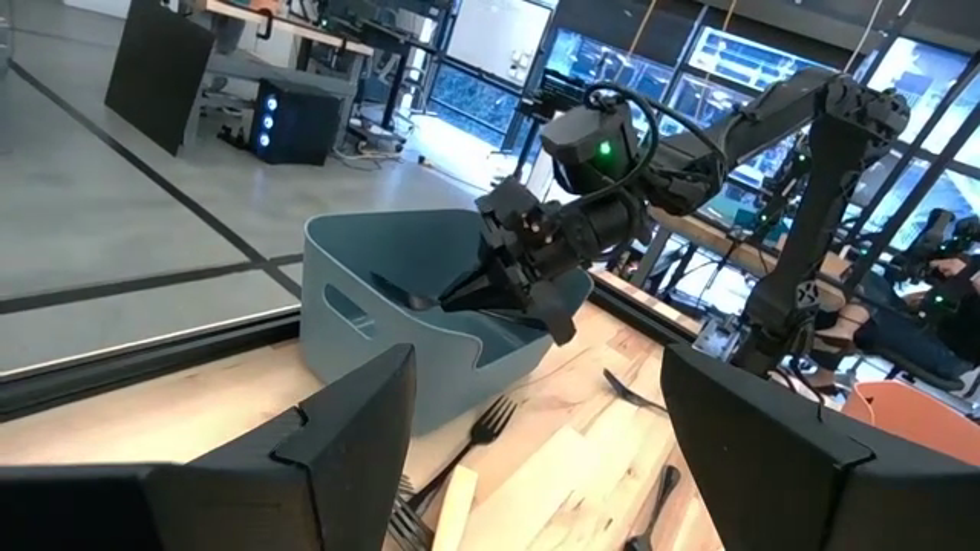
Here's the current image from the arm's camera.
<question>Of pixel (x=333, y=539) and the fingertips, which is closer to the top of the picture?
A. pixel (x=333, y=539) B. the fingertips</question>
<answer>B.</answer>
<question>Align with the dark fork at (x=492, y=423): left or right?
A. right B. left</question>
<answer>B.</answer>
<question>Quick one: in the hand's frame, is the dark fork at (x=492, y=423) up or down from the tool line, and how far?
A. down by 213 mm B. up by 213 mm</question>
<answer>A.</answer>
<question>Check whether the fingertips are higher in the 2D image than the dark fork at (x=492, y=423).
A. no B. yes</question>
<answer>B.</answer>
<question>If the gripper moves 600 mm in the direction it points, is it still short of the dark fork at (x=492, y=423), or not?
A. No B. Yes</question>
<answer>A.</answer>
